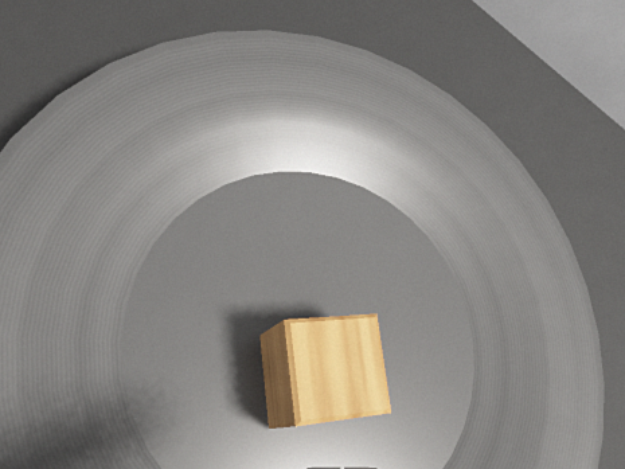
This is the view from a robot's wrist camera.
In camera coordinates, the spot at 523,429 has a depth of twenty-two centimetres.
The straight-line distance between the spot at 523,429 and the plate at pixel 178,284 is fourteen centimetres.
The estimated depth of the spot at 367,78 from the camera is twenty-three centimetres.
